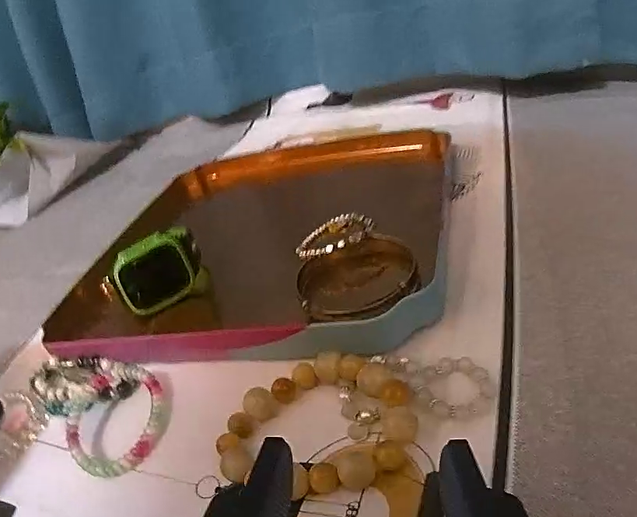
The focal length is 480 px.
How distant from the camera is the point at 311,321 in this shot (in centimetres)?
22.8

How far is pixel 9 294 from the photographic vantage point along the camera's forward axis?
409 mm

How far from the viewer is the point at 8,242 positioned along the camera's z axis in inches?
23.17

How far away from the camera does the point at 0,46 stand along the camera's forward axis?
0.675 meters

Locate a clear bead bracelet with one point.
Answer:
[454, 386]

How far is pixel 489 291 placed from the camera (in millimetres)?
209

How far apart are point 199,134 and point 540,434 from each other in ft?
2.087

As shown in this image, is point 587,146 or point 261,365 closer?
point 261,365

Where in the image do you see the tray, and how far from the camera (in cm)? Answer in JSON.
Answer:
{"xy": [362, 332], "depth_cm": 18.9}

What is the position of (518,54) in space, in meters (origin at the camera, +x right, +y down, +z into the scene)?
(0.198, -0.217, 0.434)

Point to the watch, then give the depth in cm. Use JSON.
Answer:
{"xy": [155, 270], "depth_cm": 27.0}

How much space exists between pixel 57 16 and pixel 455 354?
0.816 m

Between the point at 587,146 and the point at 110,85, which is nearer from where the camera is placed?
the point at 587,146

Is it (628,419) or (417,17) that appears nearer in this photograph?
(628,419)

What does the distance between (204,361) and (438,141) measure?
0.260 metres

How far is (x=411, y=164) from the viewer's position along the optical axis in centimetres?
37.2

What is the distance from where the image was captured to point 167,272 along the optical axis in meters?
0.272

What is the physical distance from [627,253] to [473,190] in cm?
11.8

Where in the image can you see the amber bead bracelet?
[316, 412]

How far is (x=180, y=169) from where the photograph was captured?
56.1cm

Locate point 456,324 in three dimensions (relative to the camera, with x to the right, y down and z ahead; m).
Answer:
(0.058, 0.027, 0.197)
